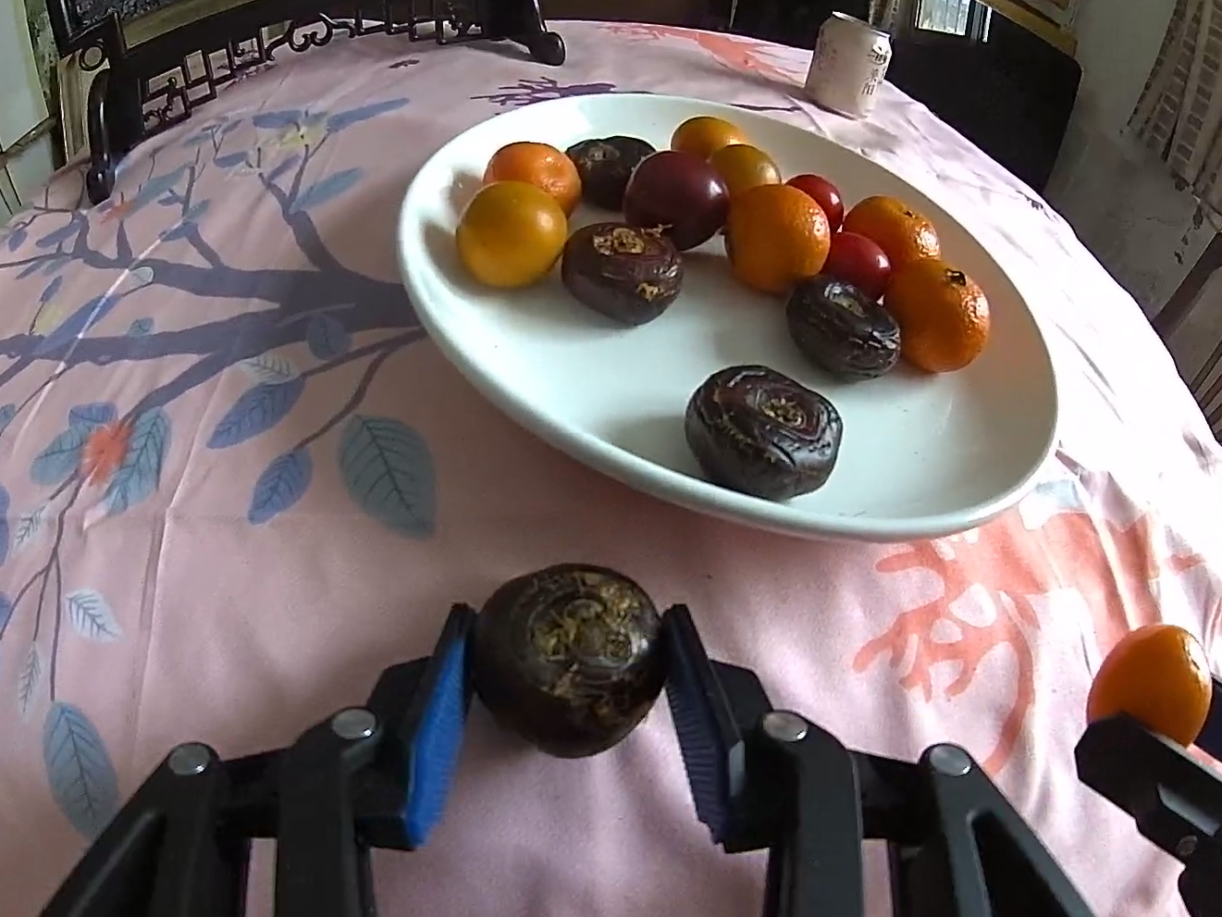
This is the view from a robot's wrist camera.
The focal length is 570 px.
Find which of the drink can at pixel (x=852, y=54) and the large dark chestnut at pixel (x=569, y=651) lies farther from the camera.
the drink can
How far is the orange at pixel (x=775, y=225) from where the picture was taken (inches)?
6.8in
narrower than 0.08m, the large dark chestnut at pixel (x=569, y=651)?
yes
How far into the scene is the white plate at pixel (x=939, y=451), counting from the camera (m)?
0.161m
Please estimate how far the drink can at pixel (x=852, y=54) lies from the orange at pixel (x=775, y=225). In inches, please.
13.4in
